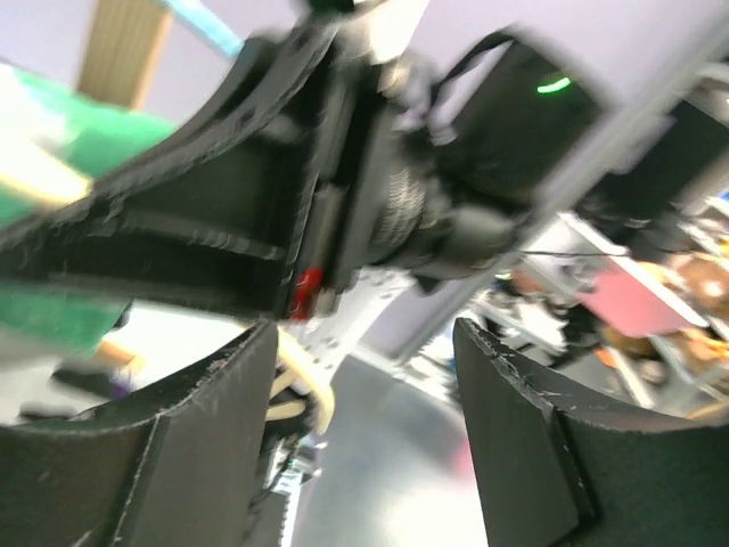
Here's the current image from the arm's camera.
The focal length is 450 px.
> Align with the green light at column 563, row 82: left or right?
Right.
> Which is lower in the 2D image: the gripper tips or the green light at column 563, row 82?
The gripper tips.
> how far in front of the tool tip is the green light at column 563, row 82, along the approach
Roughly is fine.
About 4 in.
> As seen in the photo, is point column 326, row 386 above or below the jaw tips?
Below.
